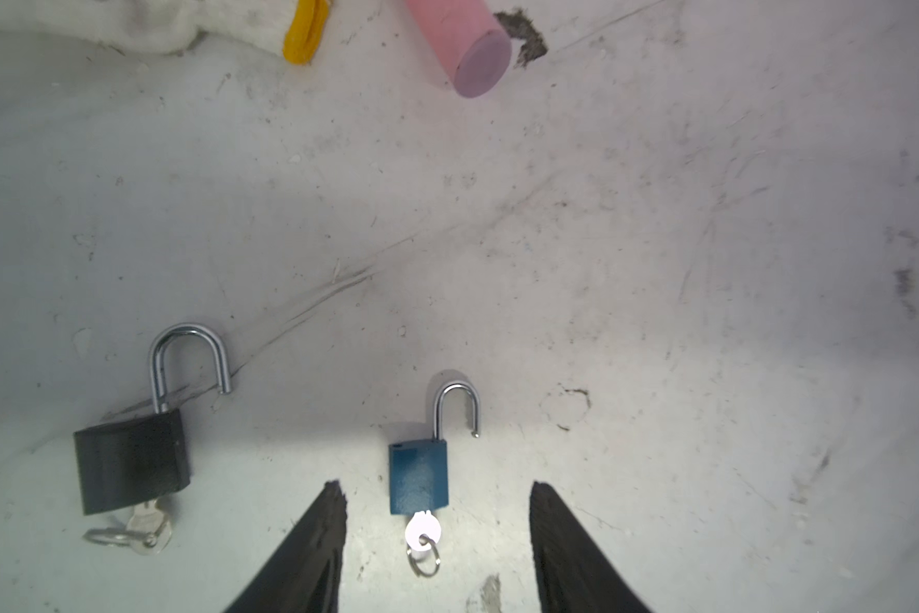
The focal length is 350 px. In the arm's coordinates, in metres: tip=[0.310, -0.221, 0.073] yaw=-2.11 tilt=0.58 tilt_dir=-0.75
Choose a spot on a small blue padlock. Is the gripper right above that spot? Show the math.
Small blue padlock: at (418, 476)
Going straight down, the gripper lands at: (422, 453)
Offset right in the image ≈ -0.002 m
Offset up in the image ≈ -0.008 m
Image right, in the arm's axes = (cos(yaw), sin(yaw)) = (cos(-2.11), sin(-2.11)) = (-0.513, -0.858)
Image up, in the arm's axes = (-sin(yaw), cos(yaw)) = (0.858, -0.513)
Move = offset right * image right + offset up * image up = -0.002 * (-0.513, -0.858) + (-0.008) * (0.858, -0.513) = (-0.006, 0.006) m
Target = tip + move = (0.310, -0.221) + (-0.006, 0.006) = (0.304, -0.215) m
Distance to move = sqrt((-0.006)^2 + 0.006^2) = 0.008 m
Lined up (within 0.02 m)? 0.008 < 0.02, so yes
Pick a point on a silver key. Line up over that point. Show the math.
Silver key: at (423, 531)
Going straight down, the gripper lands at: (422, 453)
Offset right in the image ≈ 0.001 m
Offset up in the image ≈ -0.033 m
Image right, in the arm's axes = (cos(yaw), sin(yaw)) = (cos(-2.11), sin(-2.11)) = (-0.513, -0.858)
Image up, in the arm's axes = (-sin(yaw), cos(yaw)) = (0.858, -0.513)
Move = offset right * image right + offset up * image up = 0.001 * (-0.513, -0.858) + (-0.033) * (0.858, -0.513) = (-0.029, 0.016) m
Target = tip + move = (0.310, -0.221) + (-0.029, 0.016) = (0.281, -0.205) m
Distance to move = sqrt((-0.029)^2 + 0.016^2) = 0.033 m
Lined up before the move (within 0.02 m)? 0.033 >= 0.02, so no
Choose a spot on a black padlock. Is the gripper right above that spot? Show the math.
Black padlock: at (130, 466)
Going straight down, the gripper lands at: (422, 453)
Offset right in the image ≈ -0.106 m
Offset up in the image ≈ 0.000 m
Image right, in the arm's axes = (cos(yaw), sin(yaw)) = (cos(-2.11), sin(-2.11)) = (-0.513, -0.858)
Image up, in the arm's axes = (-sin(yaw), cos(yaw)) = (0.858, -0.513)
Move = offset right * image right + offset up * image up = -0.106 * (-0.513, -0.858) + 0.000 * (0.858, -0.513) = (0.054, 0.091) m
Target = tip + move = (0.310, -0.221) + (0.054, 0.091) = (0.364, -0.130) m
Distance to move = sqrt(0.054^2 + 0.091^2) = 0.106 m
Lined up (within 0.02 m)? 0.106 >= 0.02, so no
